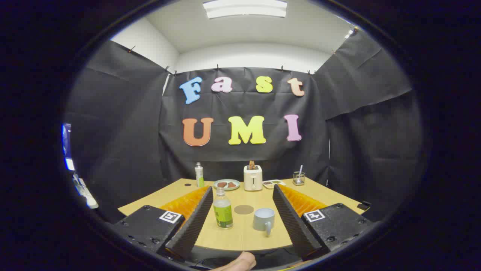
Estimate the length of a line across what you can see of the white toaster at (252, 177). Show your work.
Real size ≈ 12.0 cm
Opposite edges: (244, 178), (262, 177)
Size in pixels = √((262 − 244)² + (178 − 177)²) = 18 px
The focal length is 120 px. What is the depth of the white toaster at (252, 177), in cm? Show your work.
Distance = focal length × real size ÷ size in pixels = 120 × 12.0 ÷ 18 = 80.0 cm
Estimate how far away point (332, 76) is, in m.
0.839
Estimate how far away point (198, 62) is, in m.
1.257
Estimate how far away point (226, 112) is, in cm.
115.0
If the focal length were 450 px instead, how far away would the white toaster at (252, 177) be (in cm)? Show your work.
Distance = focal length × real size ÷ size in pixels = 450 × 12.0 ÷ 18 = 300.0 cm
